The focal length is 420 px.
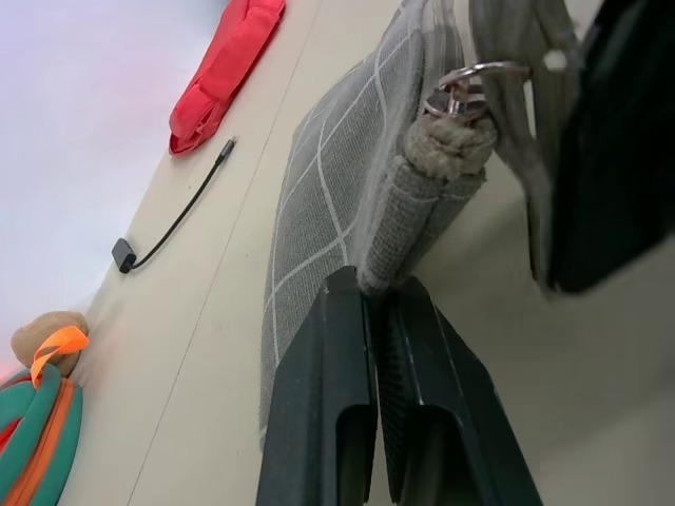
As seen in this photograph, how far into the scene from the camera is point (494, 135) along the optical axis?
0.061 metres

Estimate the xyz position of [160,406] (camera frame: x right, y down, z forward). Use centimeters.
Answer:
(-11.9, 10.4, 27.9)

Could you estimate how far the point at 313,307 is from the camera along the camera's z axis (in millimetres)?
72

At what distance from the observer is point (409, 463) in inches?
2.55

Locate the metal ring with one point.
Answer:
[464, 89]

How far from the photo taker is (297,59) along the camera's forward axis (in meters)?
0.417

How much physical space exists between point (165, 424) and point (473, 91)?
276 mm

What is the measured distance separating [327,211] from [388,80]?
0.136 feet

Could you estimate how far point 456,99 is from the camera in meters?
0.061

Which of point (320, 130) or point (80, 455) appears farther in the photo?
point (80, 455)

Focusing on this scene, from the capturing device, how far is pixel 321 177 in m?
0.137

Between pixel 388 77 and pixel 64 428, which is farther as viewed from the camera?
pixel 64 428

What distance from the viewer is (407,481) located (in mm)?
66

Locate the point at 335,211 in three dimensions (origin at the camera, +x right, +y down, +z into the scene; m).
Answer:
(0.000, -0.013, 0.125)

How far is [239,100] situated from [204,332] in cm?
33.2

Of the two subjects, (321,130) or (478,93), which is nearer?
(478,93)

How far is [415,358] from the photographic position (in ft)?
0.208

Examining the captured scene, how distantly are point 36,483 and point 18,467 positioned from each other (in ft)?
0.059
